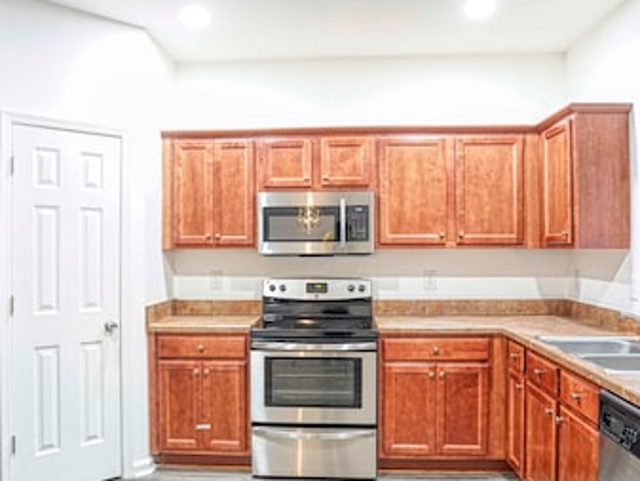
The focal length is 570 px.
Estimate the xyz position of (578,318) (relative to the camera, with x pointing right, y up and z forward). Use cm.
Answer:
(181, -55, 405)

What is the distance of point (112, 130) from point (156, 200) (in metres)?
0.62

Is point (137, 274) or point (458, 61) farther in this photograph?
point (458, 61)

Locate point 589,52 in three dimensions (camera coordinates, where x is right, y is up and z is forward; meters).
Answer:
(1.83, 1.28, 3.94)

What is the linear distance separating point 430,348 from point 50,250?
2.43 meters

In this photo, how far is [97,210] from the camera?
3.53 meters

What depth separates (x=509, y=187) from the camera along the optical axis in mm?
4083

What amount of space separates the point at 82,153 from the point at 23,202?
0.47 metres

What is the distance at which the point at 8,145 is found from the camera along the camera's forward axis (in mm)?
3180

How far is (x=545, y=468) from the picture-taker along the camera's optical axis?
3.00 m

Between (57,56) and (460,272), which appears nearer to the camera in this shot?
(57,56)

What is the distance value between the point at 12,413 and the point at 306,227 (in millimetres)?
2154

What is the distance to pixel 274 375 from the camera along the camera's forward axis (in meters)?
3.70

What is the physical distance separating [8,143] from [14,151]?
2.0 inches

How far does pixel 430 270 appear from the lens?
4377 millimetres

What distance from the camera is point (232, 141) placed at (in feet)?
13.5

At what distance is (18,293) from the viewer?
3204 mm

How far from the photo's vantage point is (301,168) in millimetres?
4087

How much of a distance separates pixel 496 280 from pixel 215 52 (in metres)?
2.73

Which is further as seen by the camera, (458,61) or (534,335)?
(458,61)

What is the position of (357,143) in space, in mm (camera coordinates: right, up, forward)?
(268, 693, 4085)
